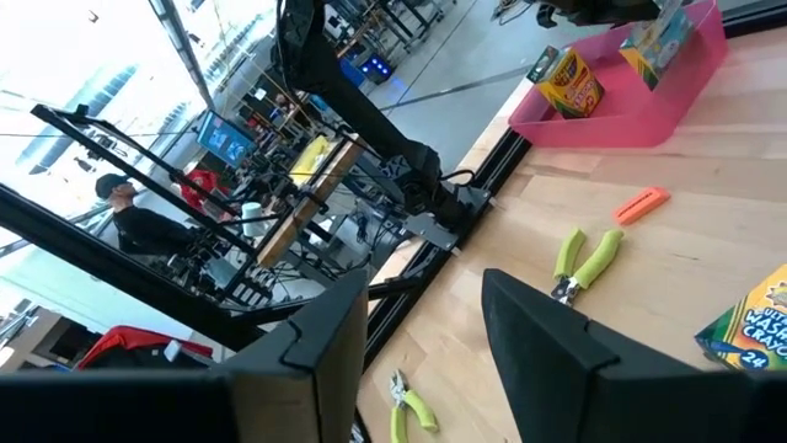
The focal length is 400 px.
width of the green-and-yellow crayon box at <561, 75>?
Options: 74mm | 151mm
74mm
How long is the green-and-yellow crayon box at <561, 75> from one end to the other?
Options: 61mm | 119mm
119mm
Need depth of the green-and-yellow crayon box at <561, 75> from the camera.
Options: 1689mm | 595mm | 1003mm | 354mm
595mm
